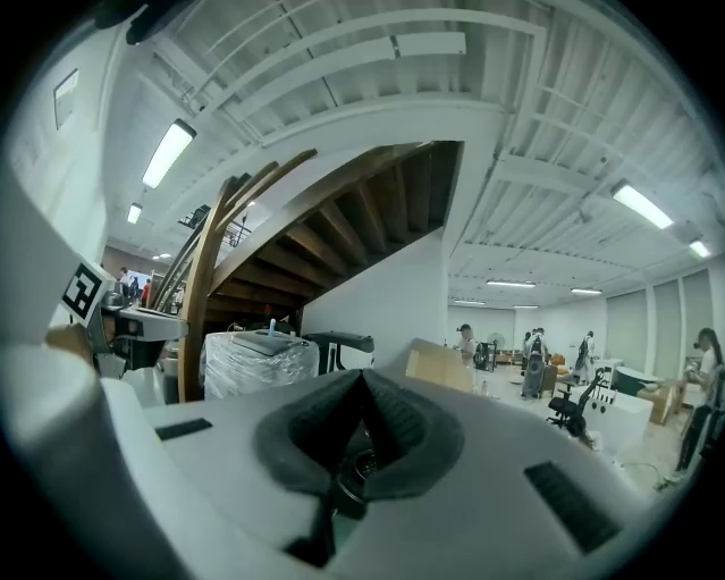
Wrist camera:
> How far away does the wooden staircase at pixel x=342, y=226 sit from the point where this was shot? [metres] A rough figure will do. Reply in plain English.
The depth is 1.3 m.
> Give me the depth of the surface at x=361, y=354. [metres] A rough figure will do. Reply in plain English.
Somewhere near 1.5 m.
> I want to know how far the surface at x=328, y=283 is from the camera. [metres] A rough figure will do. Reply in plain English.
Roughly 2.1 m from the viewpoint.
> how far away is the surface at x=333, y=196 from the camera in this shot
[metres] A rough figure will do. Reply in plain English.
It's 0.9 m away.
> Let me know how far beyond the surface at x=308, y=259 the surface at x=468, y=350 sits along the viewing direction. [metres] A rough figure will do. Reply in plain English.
It's 1.2 m deeper.
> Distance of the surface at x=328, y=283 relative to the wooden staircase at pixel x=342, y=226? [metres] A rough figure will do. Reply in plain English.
Roughly 0.9 m.
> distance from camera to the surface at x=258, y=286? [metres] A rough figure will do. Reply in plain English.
Approximately 1.6 m.
